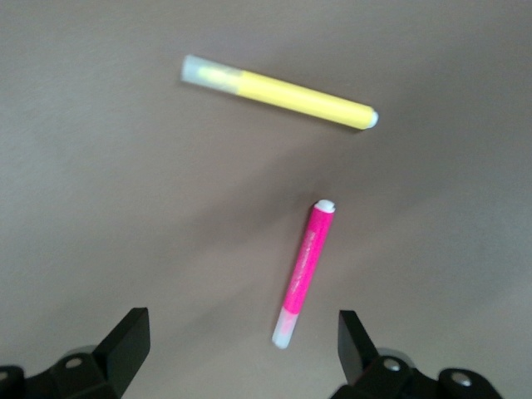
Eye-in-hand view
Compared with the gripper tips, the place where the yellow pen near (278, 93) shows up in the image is higher.
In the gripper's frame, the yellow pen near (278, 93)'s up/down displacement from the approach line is 12 centimeters up.
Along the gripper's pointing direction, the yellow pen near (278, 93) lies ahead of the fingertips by 6 centimeters.
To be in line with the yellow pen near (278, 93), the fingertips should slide 2 centimeters right.
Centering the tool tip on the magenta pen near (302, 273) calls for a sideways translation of 4 centimeters right.
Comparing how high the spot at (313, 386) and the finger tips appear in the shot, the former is lower.
